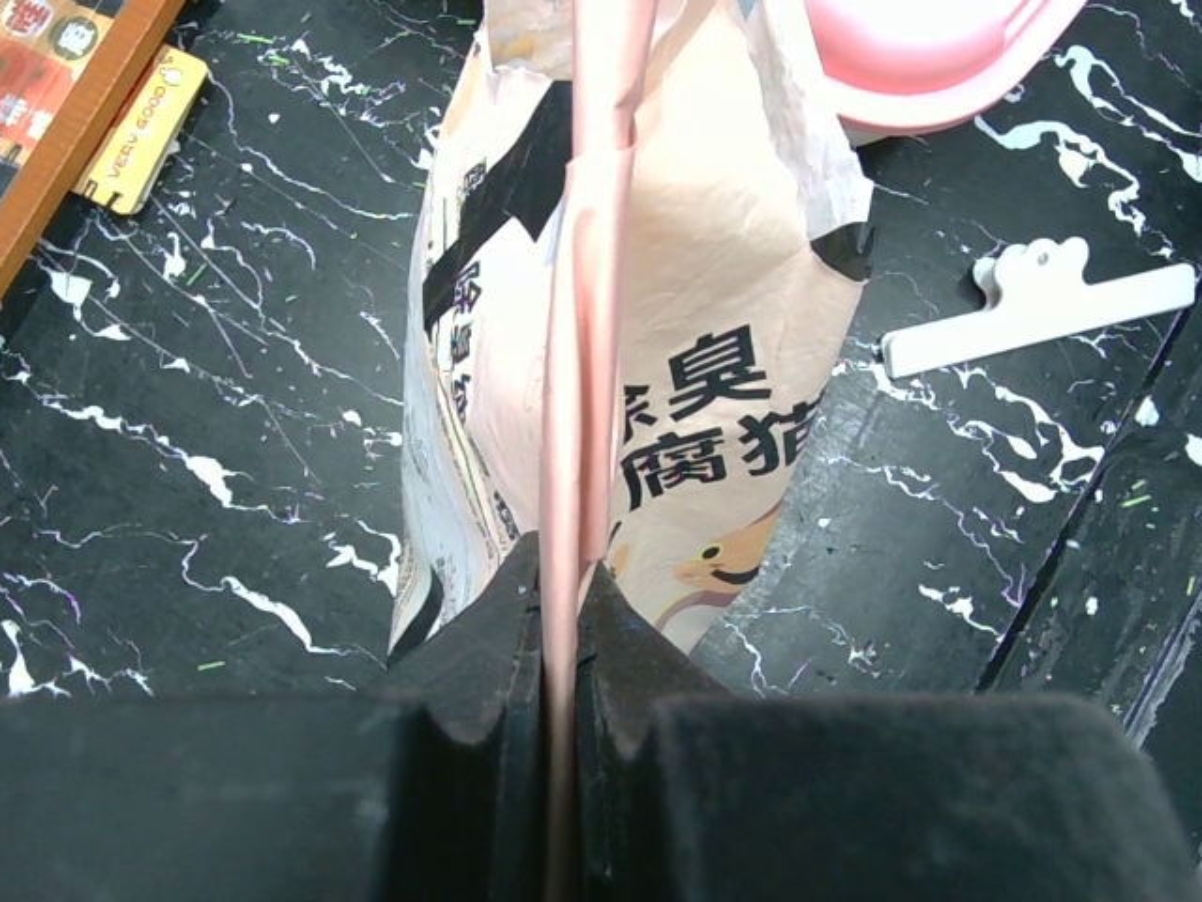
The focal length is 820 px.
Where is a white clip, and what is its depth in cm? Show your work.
Location: (1047, 305)
Edge pixels: (1021, 245), (1044, 340)
Apparent size = √((1044 − 1021)² + (340 − 245)²) = 98 px
Physical size ≈ 4.5 cm
Depth = focal length × physical size / apparent size = 820 × 4.5 / 98 = 37.7 cm
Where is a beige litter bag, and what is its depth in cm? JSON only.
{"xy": [748, 186], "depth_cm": 13.8}
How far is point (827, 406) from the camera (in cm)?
37.3
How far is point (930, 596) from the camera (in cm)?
36.7
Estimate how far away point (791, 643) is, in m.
0.364
